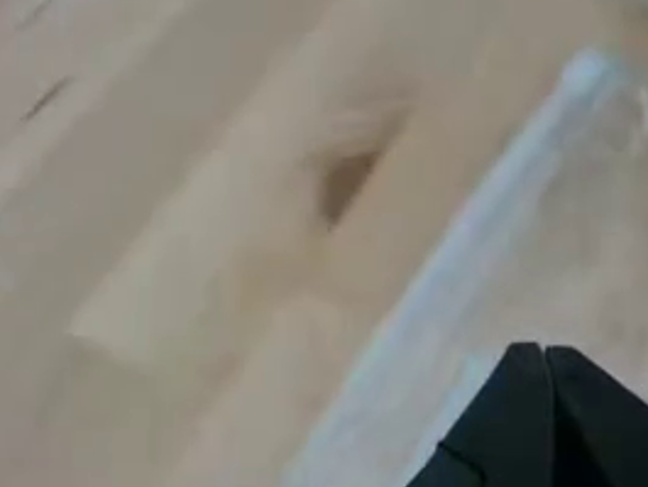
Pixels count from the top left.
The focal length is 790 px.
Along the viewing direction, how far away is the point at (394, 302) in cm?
19.8 centimeters

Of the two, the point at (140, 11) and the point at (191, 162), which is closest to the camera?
the point at (191, 162)

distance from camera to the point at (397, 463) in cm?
17.7 centimeters

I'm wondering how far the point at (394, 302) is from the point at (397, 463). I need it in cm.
4.1 centimeters

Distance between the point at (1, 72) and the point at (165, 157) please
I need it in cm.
6.5 centimeters

